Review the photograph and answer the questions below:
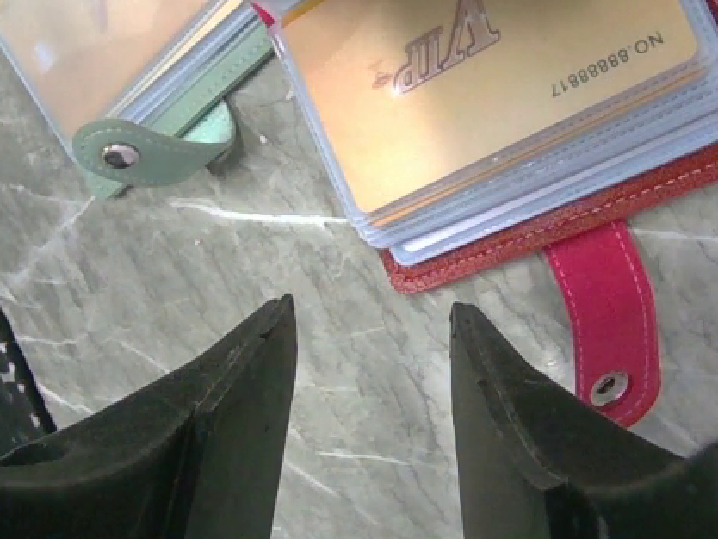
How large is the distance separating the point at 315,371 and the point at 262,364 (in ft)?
0.401

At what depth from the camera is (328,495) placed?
0.249 meters

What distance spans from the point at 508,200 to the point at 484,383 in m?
0.083

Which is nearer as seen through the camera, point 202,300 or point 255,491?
point 255,491

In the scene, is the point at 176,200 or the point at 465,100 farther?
the point at 176,200

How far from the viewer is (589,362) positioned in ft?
0.559

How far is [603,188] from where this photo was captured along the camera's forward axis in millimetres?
169

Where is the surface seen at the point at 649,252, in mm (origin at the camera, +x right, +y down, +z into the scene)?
(70, -4, 177)

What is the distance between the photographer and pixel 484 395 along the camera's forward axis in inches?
3.74

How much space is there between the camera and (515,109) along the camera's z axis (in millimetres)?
160

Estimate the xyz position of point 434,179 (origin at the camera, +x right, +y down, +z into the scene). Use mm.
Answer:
(18, -21, 174)

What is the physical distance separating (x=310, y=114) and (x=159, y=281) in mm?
98

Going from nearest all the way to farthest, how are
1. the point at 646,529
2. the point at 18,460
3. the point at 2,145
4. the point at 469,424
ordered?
the point at 646,529 < the point at 18,460 < the point at 469,424 < the point at 2,145

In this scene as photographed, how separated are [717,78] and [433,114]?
0.061 metres

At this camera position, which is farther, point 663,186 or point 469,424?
point 663,186

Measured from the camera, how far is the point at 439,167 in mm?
173

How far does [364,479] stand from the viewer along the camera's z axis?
24.0cm

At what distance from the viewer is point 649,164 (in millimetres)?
161

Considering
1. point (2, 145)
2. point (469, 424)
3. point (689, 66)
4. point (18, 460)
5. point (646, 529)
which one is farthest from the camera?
point (2, 145)

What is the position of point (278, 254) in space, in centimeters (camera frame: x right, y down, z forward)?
(-2.4, -0.5, 22.9)

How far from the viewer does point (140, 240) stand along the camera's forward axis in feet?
0.836

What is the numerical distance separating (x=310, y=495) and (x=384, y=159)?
0.127 m

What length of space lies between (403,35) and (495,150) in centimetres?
3.4
